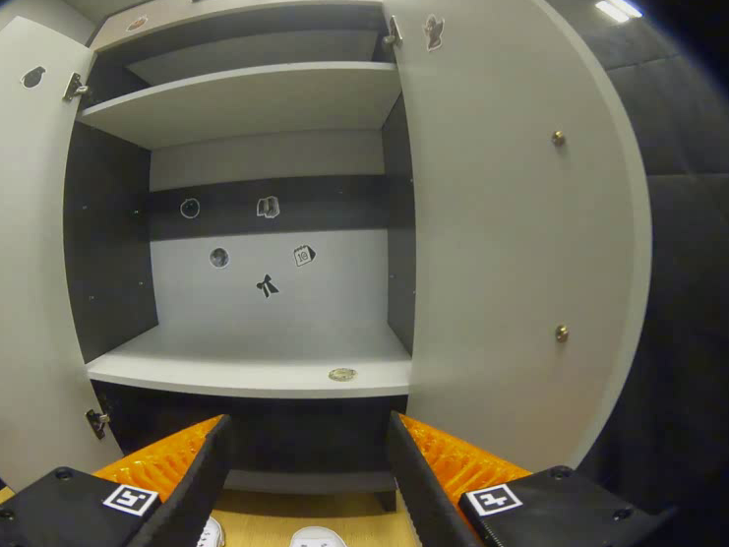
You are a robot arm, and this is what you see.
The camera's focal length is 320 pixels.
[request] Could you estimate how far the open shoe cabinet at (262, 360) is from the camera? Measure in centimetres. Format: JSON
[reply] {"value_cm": 42.1}
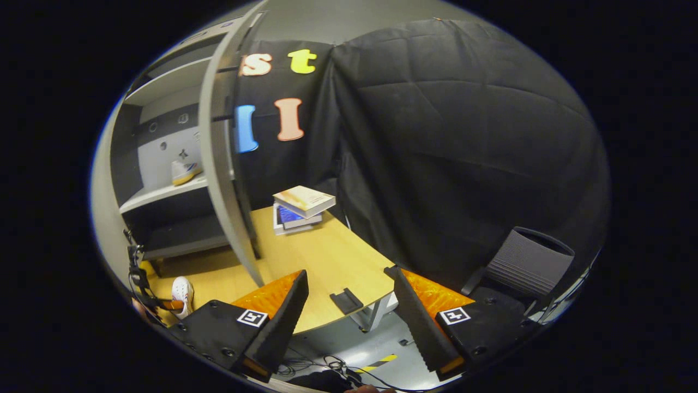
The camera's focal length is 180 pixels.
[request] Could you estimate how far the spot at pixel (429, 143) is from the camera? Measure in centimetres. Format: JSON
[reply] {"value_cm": 60.0}
